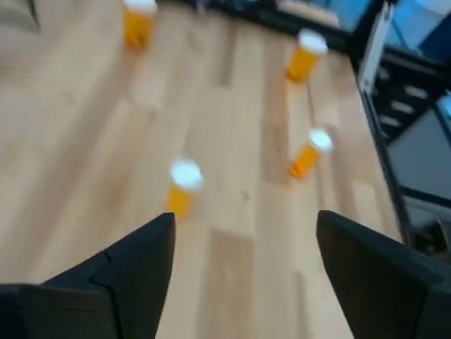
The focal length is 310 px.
1. Once the image is turned upside down by a half-turn rotation, is the orange bottle at pixel (318, 146) on the left or right of the white cap at pixel (187, 177)?
Left.
2. To approach the orange bottle at pixel (318, 146) from its side facing toward the gripper, should you come in from the left or right, in the camera's view?
Left.
